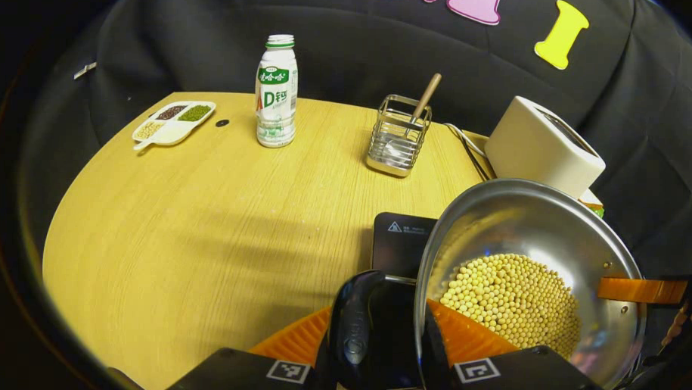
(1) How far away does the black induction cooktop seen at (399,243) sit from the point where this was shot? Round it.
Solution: 21 centimeters
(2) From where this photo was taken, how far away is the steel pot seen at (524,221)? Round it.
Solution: 20 centimeters
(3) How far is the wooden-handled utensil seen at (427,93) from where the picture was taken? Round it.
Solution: 34 centimeters
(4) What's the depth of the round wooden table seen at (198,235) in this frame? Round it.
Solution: 24 centimeters
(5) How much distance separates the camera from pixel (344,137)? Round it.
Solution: 43 centimeters
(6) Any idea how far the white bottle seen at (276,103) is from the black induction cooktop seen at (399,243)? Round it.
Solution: 27 centimeters
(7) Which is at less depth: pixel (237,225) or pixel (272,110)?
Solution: pixel (237,225)
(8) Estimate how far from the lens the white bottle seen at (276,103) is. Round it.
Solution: 32 centimeters
